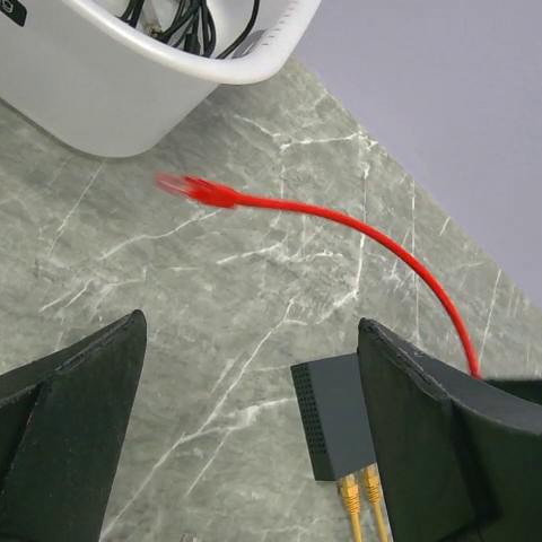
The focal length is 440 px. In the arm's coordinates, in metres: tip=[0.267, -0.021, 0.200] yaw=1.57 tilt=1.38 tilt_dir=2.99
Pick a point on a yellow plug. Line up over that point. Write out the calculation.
Yellow plug: pixel (349, 486)
Spot straight below the gripper: (75, 399)
Offset right in the image: about 0.235 m
Offset up in the image: about -0.047 m
Image right, in the arm's axes = (cos(yaw), sin(yaw)) = (cos(1.57), sin(1.57)) = (0.001, 1.000)
Image up, in the arm's axes = (-sin(yaw), cos(yaw)) = (-1.000, 0.001)
Move = offset right * image right + offset up * image up = 0.235 * (0.001, 1.000) + (-0.047) * (-1.000, 0.001) = (0.047, 0.235) m
Goal = tip + move = (0.267, -0.021) + (0.047, 0.235) = (0.314, 0.214) m
Length of the move = sqrt(0.047^2 + 0.235^2) = 0.240 m
Lined up to begin with (within 0.02 m)? 0.240 >= 0.02, so no
